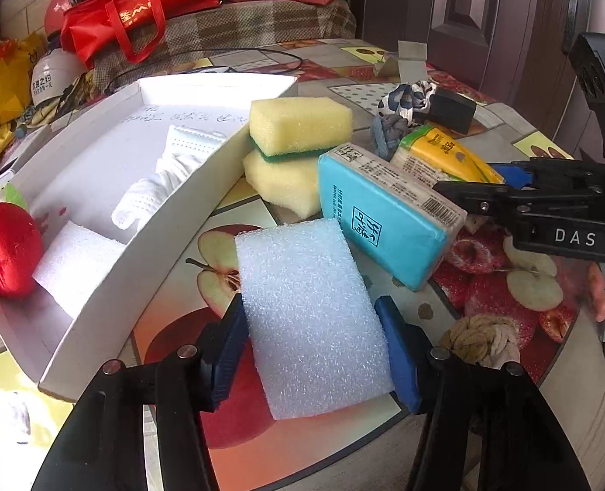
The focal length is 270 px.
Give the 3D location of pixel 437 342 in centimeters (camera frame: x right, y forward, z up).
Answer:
(6.7, 11.7, -5.0)

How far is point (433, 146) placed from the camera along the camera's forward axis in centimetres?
14.4

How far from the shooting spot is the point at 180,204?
0.129m

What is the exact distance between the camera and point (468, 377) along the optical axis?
6.1 centimetres

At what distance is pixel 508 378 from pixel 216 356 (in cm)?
9.1

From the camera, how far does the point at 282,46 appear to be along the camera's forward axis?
47.0 centimetres

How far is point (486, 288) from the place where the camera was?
0.132 meters

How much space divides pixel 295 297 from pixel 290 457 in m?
0.070

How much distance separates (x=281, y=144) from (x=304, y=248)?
0.062 meters

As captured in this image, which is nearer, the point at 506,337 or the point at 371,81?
the point at 506,337

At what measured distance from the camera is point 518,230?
8.5 centimetres

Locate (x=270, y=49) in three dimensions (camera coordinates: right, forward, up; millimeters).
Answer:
(-72, 459, 416)

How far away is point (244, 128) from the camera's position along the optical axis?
0.161m

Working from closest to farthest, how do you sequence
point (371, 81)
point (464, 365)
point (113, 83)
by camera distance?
point (464, 365), point (371, 81), point (113, 83)

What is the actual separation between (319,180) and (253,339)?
84 millimetres

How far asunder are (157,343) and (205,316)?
0.100 ft

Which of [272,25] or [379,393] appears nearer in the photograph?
[379,393]

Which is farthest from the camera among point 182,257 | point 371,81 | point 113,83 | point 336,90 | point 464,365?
point 113,83

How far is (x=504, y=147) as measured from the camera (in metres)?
0.243

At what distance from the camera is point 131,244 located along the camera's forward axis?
0.101 m

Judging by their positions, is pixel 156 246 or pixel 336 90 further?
pixel 336 90

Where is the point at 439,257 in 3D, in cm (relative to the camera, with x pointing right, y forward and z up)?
(6.0, 10.8, -0.6)

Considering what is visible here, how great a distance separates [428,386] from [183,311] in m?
0.117
